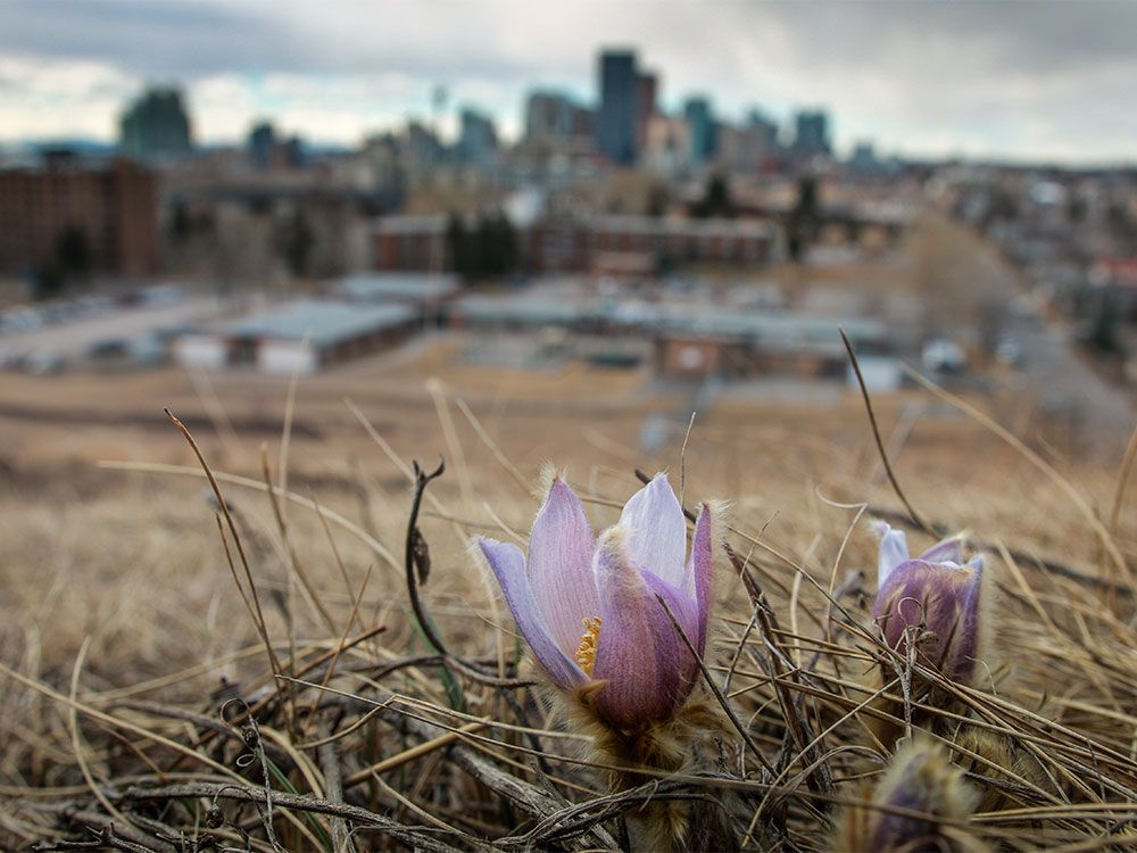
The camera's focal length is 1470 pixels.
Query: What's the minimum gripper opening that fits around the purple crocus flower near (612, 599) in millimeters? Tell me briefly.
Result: About 42 mm across.
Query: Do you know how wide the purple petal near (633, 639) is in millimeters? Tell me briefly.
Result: That'd be about 13 mm.
